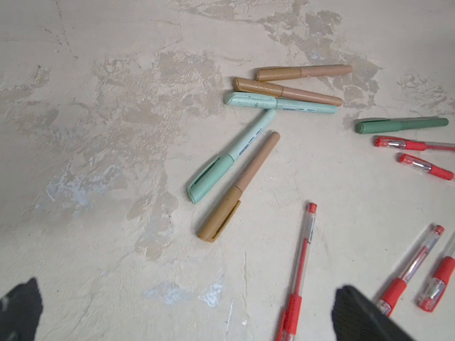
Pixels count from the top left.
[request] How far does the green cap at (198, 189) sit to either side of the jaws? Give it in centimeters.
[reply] 1.5 cm right.
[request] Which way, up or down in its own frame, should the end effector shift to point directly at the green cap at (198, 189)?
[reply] Down.
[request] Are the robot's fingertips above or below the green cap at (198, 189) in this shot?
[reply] Below.
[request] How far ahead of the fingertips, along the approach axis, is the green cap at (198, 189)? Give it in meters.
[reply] 0.176 m.
